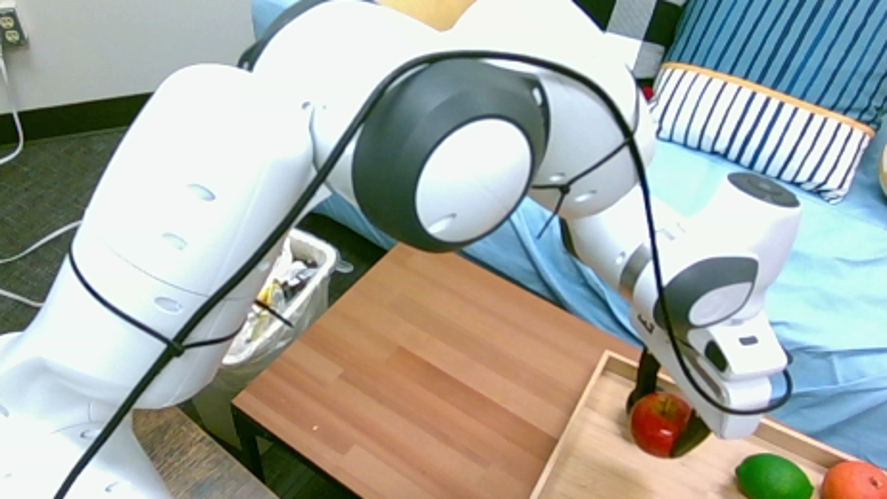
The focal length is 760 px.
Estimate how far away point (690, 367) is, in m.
0.82
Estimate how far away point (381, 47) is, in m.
0.42
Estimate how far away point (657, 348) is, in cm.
87.4
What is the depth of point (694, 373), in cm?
81.2
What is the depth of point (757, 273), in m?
0.69
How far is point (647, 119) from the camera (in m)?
0.52
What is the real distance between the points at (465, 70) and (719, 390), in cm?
54.8
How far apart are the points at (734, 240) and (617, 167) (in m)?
0.24
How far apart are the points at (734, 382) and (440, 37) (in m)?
0.51
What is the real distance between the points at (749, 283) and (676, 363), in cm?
18.2
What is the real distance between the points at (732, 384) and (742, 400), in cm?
1.8
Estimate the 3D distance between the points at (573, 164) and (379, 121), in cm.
17.2
